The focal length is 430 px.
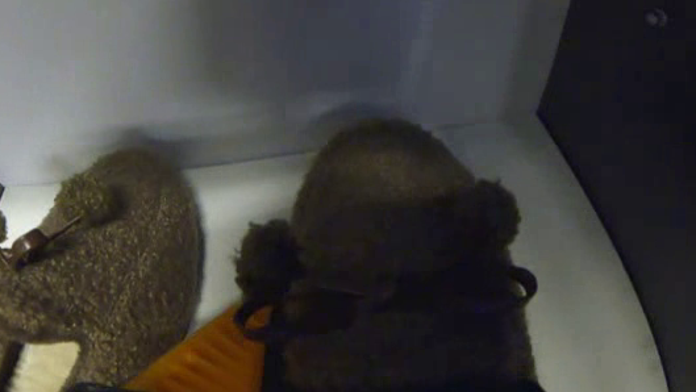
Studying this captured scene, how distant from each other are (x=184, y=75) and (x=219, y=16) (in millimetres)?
39

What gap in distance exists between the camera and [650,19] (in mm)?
114

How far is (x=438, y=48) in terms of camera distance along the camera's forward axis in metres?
0.18

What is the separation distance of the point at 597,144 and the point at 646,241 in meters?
0.06

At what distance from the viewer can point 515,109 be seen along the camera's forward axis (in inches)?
8.92

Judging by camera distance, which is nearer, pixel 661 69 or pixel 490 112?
pixel 661 69

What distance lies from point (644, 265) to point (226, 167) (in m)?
0.22

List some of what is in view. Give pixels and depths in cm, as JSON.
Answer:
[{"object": "pale cabinet floor", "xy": [597, 303], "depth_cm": 16.8}, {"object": "shoe cabinet", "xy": [308, 53], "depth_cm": 17.2}]

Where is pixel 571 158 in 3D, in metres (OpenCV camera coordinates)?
(0.116, -0.017, 0.202)

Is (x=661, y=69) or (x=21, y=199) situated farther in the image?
(x=21, y=199)

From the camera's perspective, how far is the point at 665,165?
13.4cm

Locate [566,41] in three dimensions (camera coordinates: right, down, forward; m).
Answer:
(0.107, -0.078, 0.175)

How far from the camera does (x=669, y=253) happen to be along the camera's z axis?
0.457 ft

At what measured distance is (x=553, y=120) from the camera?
0.21 metres

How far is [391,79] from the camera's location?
0.635 feet

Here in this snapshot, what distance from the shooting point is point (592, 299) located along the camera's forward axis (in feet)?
0.56

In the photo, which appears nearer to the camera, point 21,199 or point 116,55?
point 116,55

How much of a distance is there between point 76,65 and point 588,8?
22.8 centimetres
